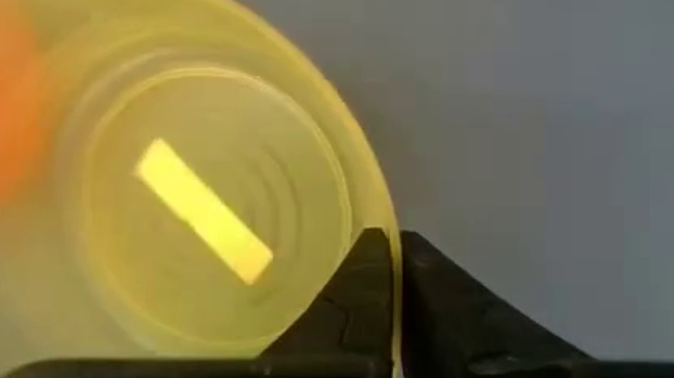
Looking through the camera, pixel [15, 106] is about 124mm away.
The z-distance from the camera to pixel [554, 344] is 63mm.
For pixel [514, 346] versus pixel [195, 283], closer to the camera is pixel [514, 346].
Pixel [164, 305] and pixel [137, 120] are 48mm apart.
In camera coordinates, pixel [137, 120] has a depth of 131mm.
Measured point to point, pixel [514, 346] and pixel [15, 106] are 121mm apart.
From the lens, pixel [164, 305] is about 137mm away.
